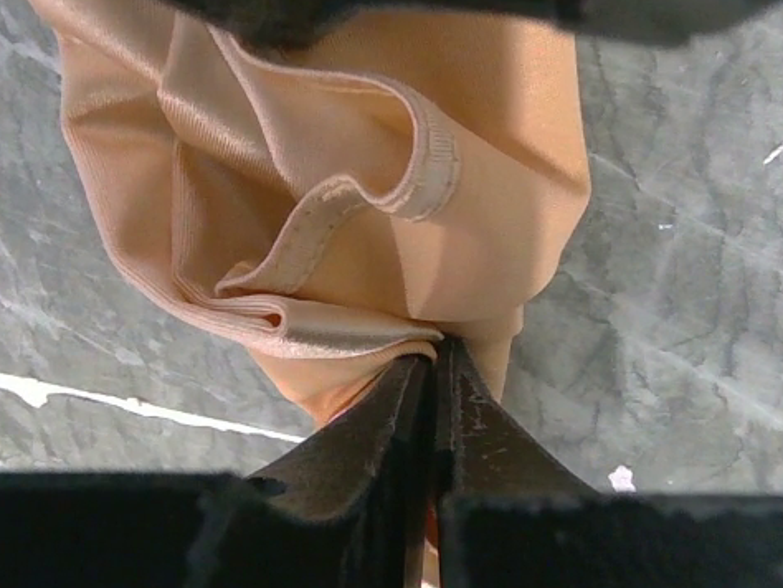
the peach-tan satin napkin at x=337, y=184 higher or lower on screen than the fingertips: higher
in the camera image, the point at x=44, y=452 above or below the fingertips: below
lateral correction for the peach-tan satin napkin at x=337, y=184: left
